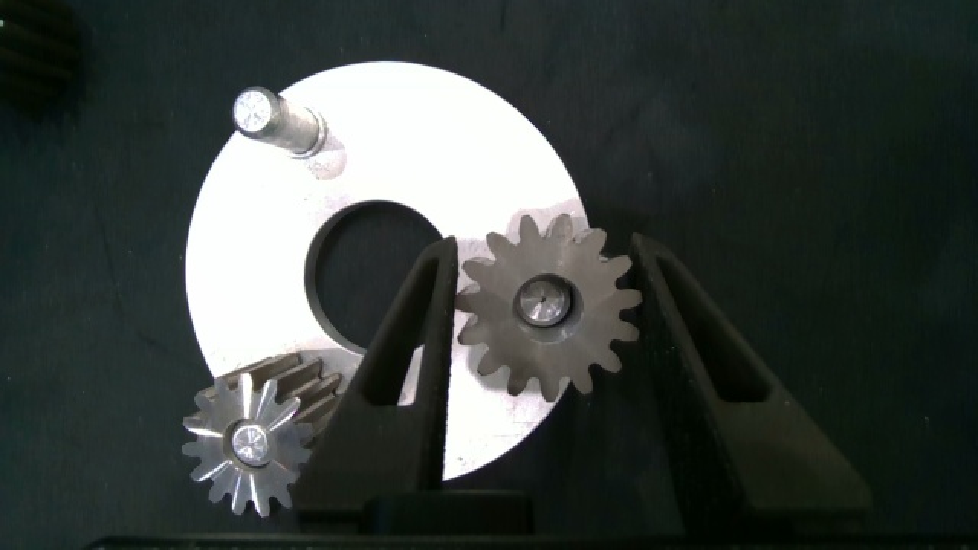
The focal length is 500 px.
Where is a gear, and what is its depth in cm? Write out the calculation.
Location: (547, 303)
Endpoints: (549, 226), (549, 401)
Size in pixels = 401 - 226 = 175 px
Physical size ≈ 4.0 cm
Depth = focal length · physical size / size in pixels = 500 · 4.0 / 175 = 11.4 cm
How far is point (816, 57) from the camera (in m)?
0.145
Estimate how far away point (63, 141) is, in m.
0.182
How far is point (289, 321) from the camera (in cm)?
16.4
